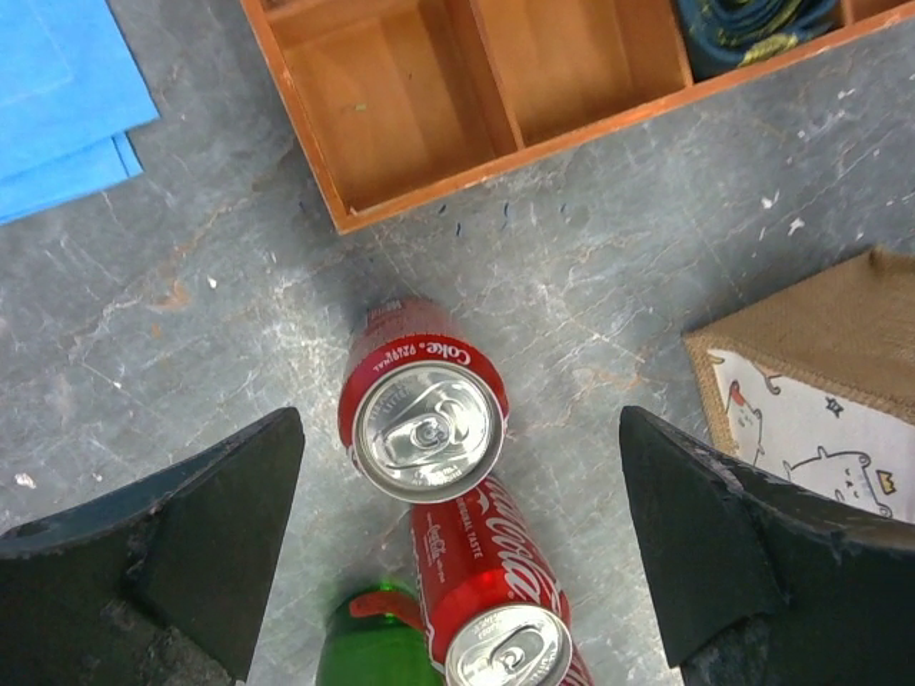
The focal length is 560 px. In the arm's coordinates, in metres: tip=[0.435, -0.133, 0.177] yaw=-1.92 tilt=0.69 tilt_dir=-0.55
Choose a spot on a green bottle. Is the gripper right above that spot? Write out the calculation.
Green bottle: at (373, 643)
Where the gripper would land: (436, 371)
Error right in the image ~ -0.027 m
Error up in the image ~ -0.162 m
Image right, in the arm's axes = (cos(yaw), sin(yaw)) = (cos(-1.92), sin(-1.92)) = (-0.342, -0.940)
Image up, in the arm's axes = (-sin(yaw), cos(yaw)) = (0.940, -0.342)
Move = error right * image right + error up * image up = -0.027 * (-0.342, -0.940) + (-0.162) * (0.940, -0.342) = (-0.143, 0.081) m
Goal = tip + move = (0.435, -0.133) + (-0.143, 0.081) = (0.292, -0.052) m
Distance to move = sqrt((-0.143)**2 + 0.081**2) = 0.164 m
Lined up (within 0.02 m)? 0.164 >= 0.02, so no
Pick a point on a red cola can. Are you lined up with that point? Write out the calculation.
Red cola can: at (423, 403)
Where the gripper would land: (436, 371)
Error right in the image ~ -0.004 m
Error up in the image ~ -0.011 m
Image right, in the arm's axes = (cos(yaw), sin(yaw)) = (cos(-1.92), sin(-1.92)) = (-0.342, -0.940)
Image up, in the arm's axes = (-sin(yaw), cos(yaw)) = (0.940, -0.342)
Move = error right * image right + error up * image up = -0.004 * (-0.342, -0.940) + (-0.011) * (0.940, -0.342) = (-0.009, 0.008) m
Goal = tip + move = (0.435, -0.133) + (-0.009, 0.008) = (0.426, -0.125) m
Distance to move = sqrt((-0.009)**2 + 0.008**2) = 0.012 m
Lined up (within 0.02 m)? 0.012 < 0.02, so yes
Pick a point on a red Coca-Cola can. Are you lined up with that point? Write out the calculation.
Red Coca-Cola can: at (496, 618)
Where the gripper would land: (436, 371)
Error right in the image ~ 0.023 m
Error up in the image ~ -0.104 m
Image right, in the arm's axes = (cos(yaw), sin(yaw)) = (cos(-1.92), sin(-1.92)) = (-0.342, -0.940)
Image up, in the arm's axes = (-sin(yaw), cos(yaw)) = (0.940, -0.342)
Move = error right * image right + error up * image up = 0.023 * (-0.342, -0.940) + (-0.104) * (0.940, -0.342) = (-0.106, 0.014) m
Goal = tip + move = (0.435, -0.133) + (-0.106, 0.014) = (0.329, -0.119) m
Distance to move = sqrt((-0.106)**2 + 0.014**2) = 0.107 m
Lined up (within 0.02 m)? 0.107 >= 0.02, so no
